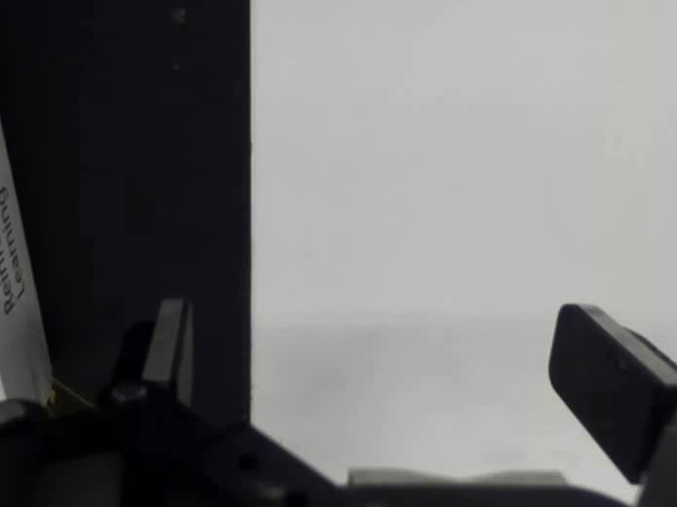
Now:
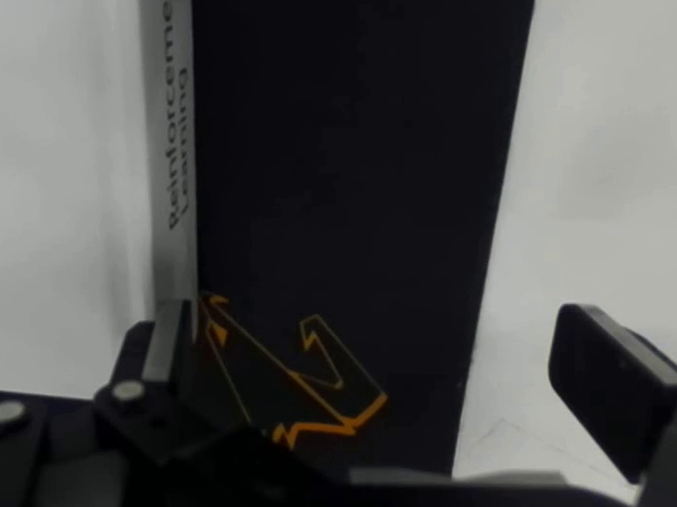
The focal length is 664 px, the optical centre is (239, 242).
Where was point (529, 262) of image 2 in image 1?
[281, 310]
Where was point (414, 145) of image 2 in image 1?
[184, 234]
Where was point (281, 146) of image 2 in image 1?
[85, 240]
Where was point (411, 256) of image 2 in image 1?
[195, 313]
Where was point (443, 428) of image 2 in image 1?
hidden
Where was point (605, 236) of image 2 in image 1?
[330, 287]
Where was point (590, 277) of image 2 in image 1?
[325, 317]
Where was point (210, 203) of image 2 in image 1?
[35, 285]
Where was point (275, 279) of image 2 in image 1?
[94, 339]
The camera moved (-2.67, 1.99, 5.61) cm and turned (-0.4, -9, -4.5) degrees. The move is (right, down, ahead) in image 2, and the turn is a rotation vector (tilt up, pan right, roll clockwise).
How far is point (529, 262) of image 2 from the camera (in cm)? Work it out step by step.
Same point in image 1: (281, 310)
Lens distortion: small
Without the rotation = (281, 310) rotated by (0.4, 9, 4.5) degrees = (382, 314)
Disparity in x = 382 - 529 = -147 px
Pixels from centre = 382 - 239 = 143 px
Depth = (focal length · move right - pixels from centre · move ahead) / disparity = (664 · (-2.67) - 143 · 5.61) / (-147) = (-1772.88 - 802.23) / (-147) = -2575.11 / (-147) = 17.5 cm
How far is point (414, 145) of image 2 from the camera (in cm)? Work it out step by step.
Same point in image 1: (184, 234)
Lens distortion: small
Without the rotation = (184, 234) rotated by (0.4, 9, 4.5) degrees = (289, 229)
Disparity in x = 289 - 414 = -125 px
Pixels from centre = 289 - 239 = 50 px
Depth = (focal length · move right - pixels from centre · move ahead) / disparity = (664 · (-2.67) - 50 · 5.61) / (-125) = (-1772.88 - 280.5) / (-125) = -2053.38 / (-125) = 16.4 cm
